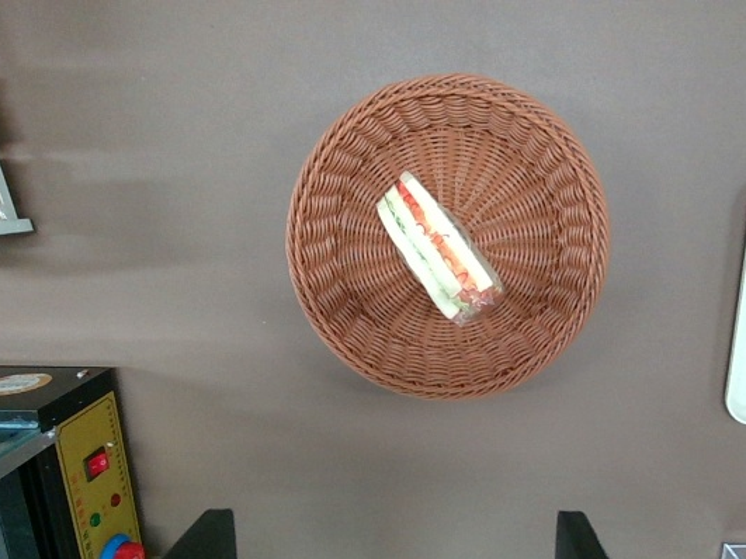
Q1. Could you tell me the width of the basket at pixel (x=550, y=183)?
A1. Roughly 29.2cm

Q2. Find the distance between the basket at pixel (x=550, y=183) and the camera.
A2. Roughly 51.1cm

Q3. Can you estimate how far the basket at pixel (x=550, y=183) is from the sandwich at pixel (x=440, y=249)?
A3. Roughly 13.9cm

